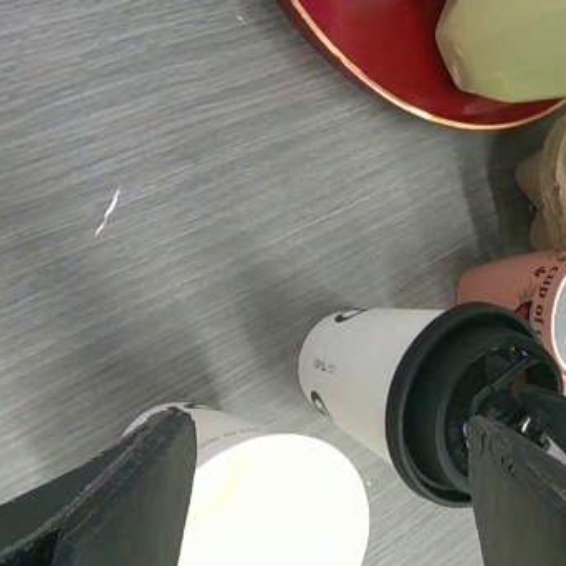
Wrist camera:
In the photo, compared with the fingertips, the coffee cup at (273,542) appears lower.
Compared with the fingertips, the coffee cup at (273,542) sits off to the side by 0.9 inches left.
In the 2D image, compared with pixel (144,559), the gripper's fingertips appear higher.
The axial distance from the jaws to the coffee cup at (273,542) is 0.7 inches.
